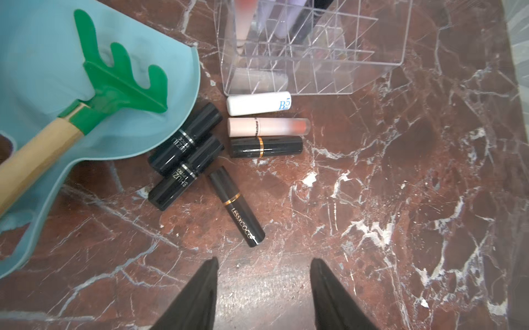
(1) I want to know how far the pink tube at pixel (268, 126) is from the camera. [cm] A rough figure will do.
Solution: Roughly 19 centimetres from the viewpoint.
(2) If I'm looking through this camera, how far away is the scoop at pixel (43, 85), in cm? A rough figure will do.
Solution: About 15 centimetres from the camera.
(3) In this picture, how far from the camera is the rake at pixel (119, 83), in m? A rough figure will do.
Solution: Around 0.16 metres.
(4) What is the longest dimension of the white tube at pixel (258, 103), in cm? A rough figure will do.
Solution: Best guess, 7 centimetres.
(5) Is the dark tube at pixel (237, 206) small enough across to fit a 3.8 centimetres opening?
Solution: yes
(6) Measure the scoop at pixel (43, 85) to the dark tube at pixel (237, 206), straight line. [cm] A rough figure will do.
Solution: Looks like 18 centimetres.
